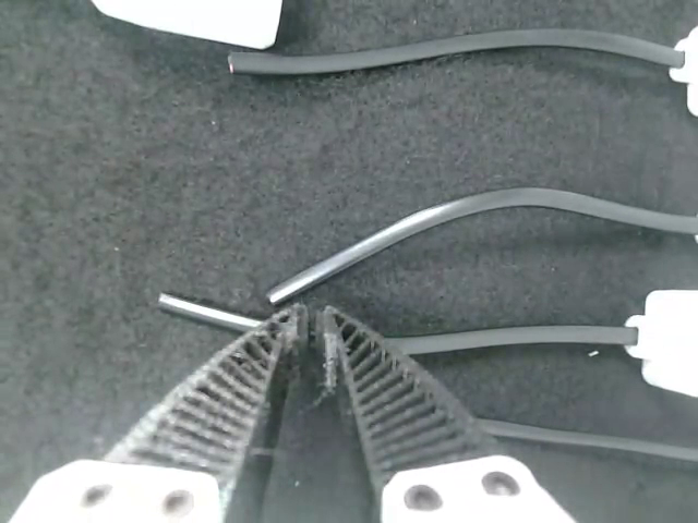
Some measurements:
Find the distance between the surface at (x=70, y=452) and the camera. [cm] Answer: 13.5 cm
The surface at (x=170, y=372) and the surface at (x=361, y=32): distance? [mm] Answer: 112 mm
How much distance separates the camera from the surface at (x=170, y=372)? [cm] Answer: 13.8 cm
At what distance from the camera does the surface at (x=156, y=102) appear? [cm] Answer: 14.2 cm
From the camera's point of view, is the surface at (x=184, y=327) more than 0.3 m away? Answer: nope
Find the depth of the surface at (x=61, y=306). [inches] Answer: 5.4 in
